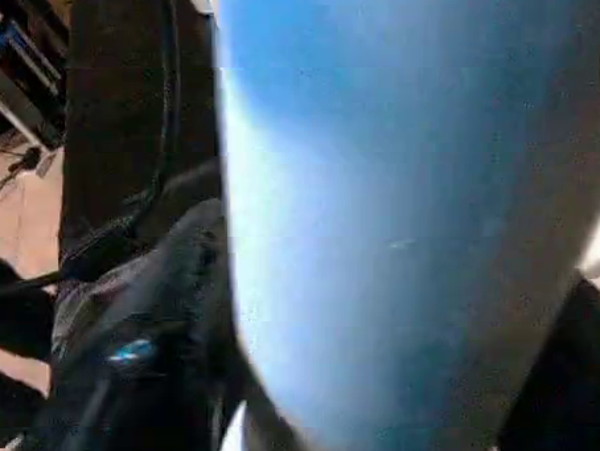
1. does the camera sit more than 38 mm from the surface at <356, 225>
Yes
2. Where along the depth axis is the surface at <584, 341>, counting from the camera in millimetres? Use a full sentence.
The surface at <584, 341> appears at a camera distance of 68 mm.
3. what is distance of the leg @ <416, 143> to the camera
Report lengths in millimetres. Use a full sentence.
The camera sees the leg @ <416, 143> at a depth of 46 mm.
